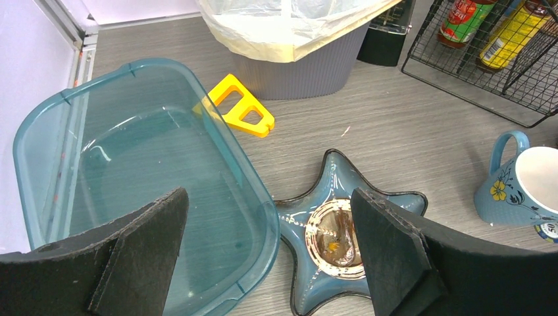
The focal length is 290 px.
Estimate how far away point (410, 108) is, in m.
0.479
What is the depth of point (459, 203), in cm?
40.5
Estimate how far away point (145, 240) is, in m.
0.097
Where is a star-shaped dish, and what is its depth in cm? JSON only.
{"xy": [318, 236], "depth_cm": 37.8}
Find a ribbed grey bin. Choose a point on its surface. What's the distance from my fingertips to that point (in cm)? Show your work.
Where the fingertips would meet: at (272, 193), depth ≈ 14.9 cm
Ribbed grey bin: at (312, 77), depth ≈ 44.1 cm
Ahead = object depth - fingertip depth = 44.1 - 14.9 = 29.2 cm
Right of the fingertips ≈ 5.6 cm
Down from the fingertips ≈ -14.4 cm
Distance = sqrt(ahead^2 + right^2 + down^2) = sqrt(29.2^2 + 5.6^2 + (-14.4)^2) = 33.0 cm
